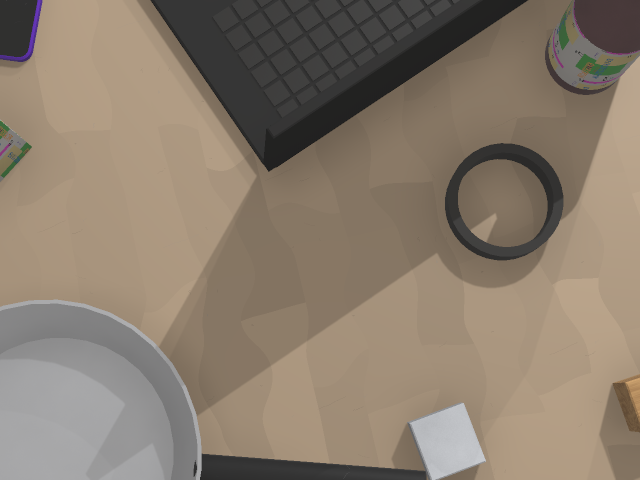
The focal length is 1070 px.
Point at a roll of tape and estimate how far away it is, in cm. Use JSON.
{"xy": [527, 161], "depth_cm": 85.8}
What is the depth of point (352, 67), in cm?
87.3
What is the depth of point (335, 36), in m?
0.878
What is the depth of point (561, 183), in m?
0.871
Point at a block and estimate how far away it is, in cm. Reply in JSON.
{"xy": [446, 442], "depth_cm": 81.5}
